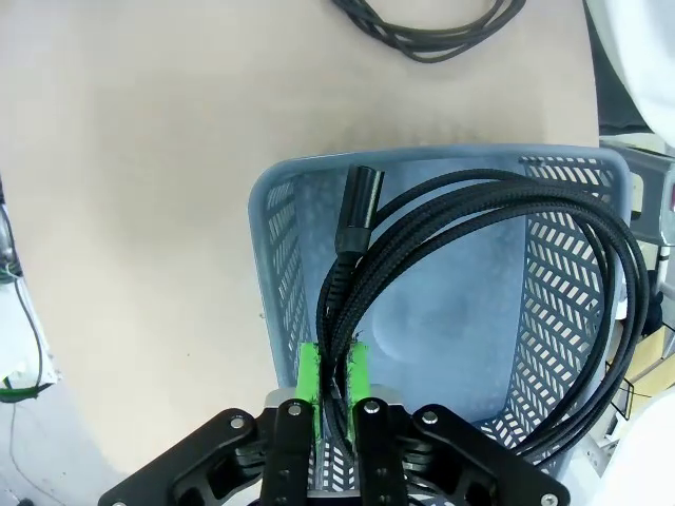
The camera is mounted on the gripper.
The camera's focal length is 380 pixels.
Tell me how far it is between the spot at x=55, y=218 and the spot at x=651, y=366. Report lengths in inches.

Close to 79.2 inches.

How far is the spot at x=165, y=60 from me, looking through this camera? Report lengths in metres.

Close to 0.260 metres.

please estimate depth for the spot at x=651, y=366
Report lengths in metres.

Somewhere near 1.258 metres.

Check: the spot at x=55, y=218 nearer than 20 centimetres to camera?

no

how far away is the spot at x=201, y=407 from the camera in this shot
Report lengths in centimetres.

It's about 36.3 centimetres away.

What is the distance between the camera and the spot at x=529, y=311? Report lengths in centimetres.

The depth is 31.7 centimetres.

